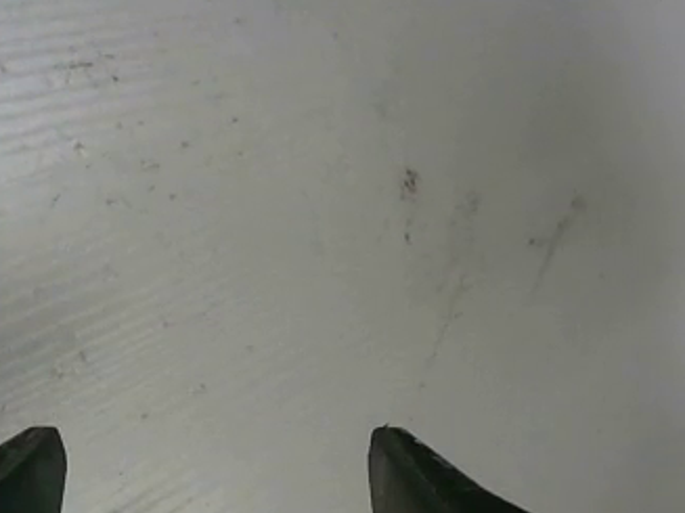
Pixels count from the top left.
The 3D distance between point (x=313, y=252) and point (x=497, y=21) comes to 0.129 m.
The distance from the camera to the tabletop seen at (x=212, y=118) comes out to 0.226 m.
In this image, point (x=313, y=252) is behind point (x=7, y=3) by roughly 0.058 m.
Measured from the camera, point (x=497, y=21) sits behind point (x=355, y=135) by 0.057 m.
